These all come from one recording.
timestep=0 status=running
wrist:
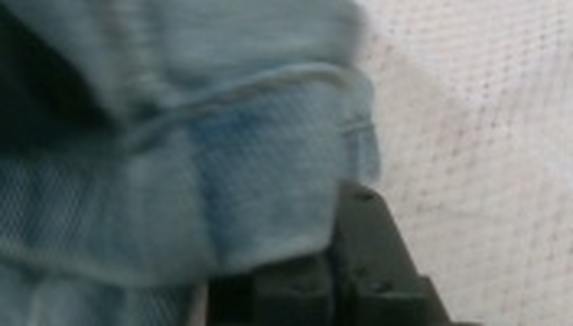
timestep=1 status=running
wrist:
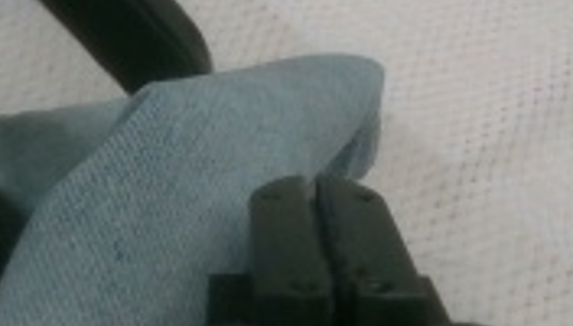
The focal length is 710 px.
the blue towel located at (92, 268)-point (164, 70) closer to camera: the blue towel located at (92, 268)
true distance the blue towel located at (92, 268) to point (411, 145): 21 cm
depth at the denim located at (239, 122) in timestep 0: 9 cm
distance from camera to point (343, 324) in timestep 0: 8 cm
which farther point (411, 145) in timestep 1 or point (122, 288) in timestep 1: point (411, 145) in timestep 1
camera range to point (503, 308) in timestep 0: 23 cm
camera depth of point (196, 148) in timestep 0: 9 cm
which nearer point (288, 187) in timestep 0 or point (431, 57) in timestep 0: point (288, 187) in timestep 0
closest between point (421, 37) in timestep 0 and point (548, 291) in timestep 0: point (548, 291) in timestep 0
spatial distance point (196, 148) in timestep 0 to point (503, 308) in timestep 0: 16 cm
